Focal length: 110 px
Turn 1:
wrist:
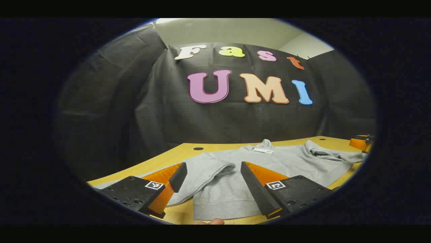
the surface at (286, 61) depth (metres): 0.67
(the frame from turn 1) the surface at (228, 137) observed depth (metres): 0.68
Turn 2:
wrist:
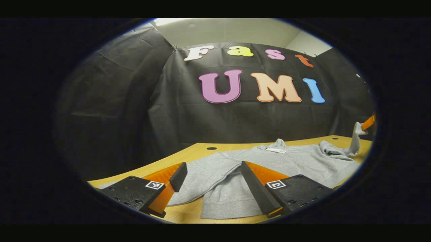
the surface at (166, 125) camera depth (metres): 0.67
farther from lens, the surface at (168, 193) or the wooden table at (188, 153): wooden table at (188, 153)
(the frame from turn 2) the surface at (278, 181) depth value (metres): 0.07
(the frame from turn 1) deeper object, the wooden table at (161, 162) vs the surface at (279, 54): surface at (279, 54)
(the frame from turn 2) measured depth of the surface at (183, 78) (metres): 0.69
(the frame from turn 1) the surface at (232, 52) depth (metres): 0.67
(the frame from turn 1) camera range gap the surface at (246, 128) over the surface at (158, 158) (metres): 0.32
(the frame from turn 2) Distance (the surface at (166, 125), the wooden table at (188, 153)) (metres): 0.32
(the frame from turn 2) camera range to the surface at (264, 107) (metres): 0.62
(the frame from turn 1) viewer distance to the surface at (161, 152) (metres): 0.65
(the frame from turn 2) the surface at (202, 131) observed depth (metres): 0.69
